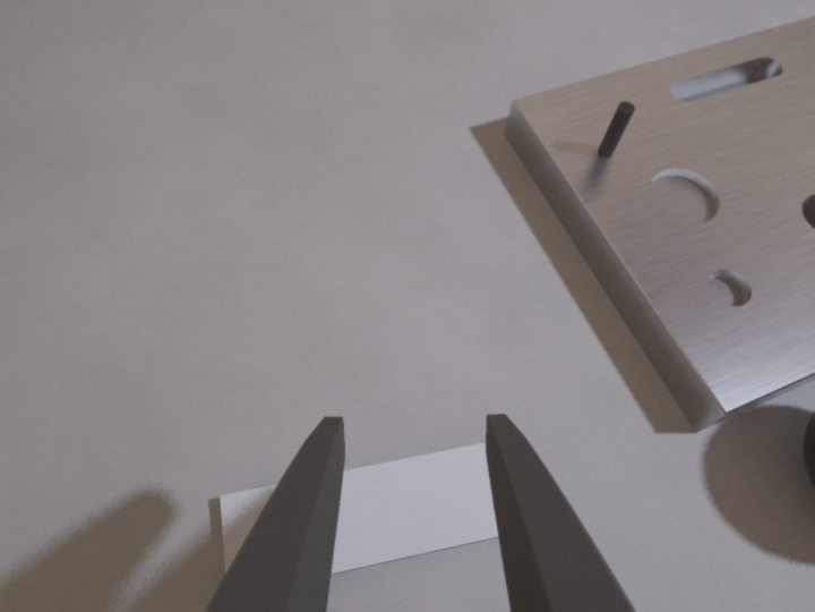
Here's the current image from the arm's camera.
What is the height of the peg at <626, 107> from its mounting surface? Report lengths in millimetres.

20 millimetres

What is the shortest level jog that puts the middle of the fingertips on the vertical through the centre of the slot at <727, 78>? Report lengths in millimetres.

185 millimetres

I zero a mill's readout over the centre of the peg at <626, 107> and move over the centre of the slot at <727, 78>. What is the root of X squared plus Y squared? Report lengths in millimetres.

63 millimetres

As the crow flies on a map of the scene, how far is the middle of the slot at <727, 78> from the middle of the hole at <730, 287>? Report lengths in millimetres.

90 millimetres

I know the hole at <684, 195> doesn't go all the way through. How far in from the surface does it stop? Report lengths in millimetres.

3 millimetres

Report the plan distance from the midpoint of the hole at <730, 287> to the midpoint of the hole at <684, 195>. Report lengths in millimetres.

34 millimetres

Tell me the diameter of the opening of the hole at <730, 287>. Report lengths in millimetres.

13 millimetres

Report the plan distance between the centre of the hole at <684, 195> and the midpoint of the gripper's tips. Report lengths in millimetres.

126 millimetres

